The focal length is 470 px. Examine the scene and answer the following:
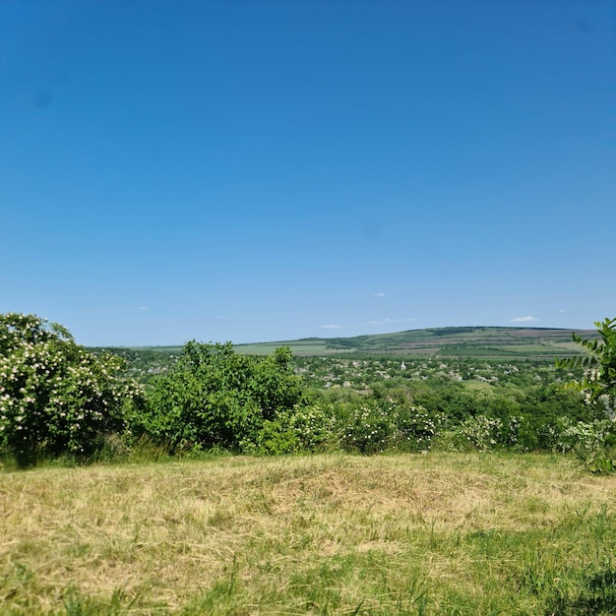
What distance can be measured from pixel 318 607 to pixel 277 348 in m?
8.98

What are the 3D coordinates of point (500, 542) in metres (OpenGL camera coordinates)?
(2.08, -2.54, -5.12)

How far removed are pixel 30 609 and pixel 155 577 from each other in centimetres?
90

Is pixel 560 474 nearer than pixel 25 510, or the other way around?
pixel 25 510

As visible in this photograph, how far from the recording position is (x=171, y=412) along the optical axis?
10.4 meters

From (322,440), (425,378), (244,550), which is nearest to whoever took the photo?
(244,550)

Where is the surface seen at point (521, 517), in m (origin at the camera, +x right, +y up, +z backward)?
(2.70, -2.65, -5.98)

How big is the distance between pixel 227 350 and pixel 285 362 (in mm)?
1566

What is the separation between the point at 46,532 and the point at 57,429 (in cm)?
519

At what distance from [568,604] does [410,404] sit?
866 centimetres

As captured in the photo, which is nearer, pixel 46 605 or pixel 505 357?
pixel 46 605

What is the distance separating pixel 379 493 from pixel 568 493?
3.13 m

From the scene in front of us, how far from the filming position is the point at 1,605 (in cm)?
324

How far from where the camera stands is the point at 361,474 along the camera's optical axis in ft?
23.5

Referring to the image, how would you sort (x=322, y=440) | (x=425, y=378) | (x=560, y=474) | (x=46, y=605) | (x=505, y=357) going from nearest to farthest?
(x=46, y=605), (x=560, y=474), (x=322, y=440), (x=425, y=378), (x=505, y=357)

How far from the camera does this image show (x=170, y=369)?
11.7 meters

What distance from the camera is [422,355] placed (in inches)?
3088

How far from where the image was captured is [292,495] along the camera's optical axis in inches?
244

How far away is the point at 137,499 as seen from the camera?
5.62 metres

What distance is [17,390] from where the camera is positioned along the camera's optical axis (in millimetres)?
8727

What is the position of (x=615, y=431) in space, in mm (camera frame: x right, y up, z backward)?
(5636, -2263, -8656)

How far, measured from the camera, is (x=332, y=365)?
5062cm

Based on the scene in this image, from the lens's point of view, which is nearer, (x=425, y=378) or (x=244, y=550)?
(x=244, y=550)
